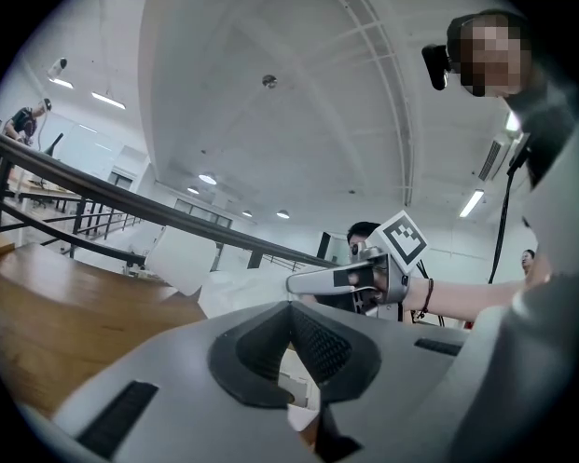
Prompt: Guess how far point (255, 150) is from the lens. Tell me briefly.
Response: Along the camera's viewing axis, point (255, 150) is 329.0 cm out.

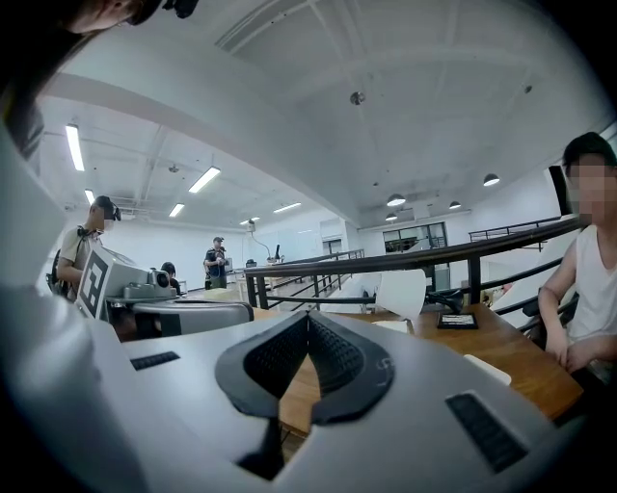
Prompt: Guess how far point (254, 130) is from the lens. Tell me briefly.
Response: Along the camera's viewing axis, point (254, 130) is 134.7 cm out.

